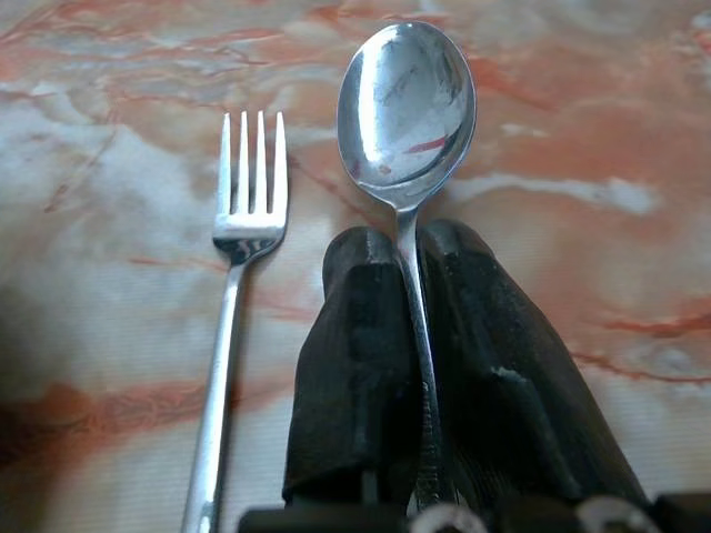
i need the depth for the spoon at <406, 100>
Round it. 12 cm
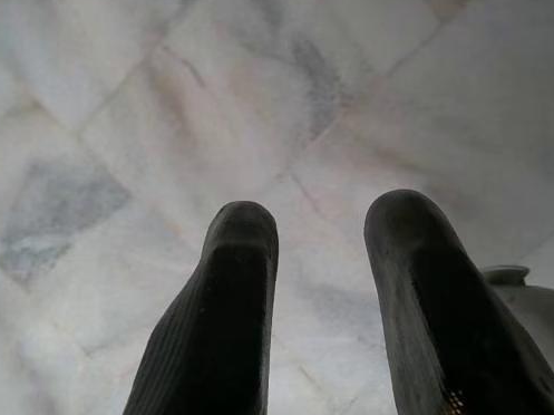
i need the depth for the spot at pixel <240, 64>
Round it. 68 cm
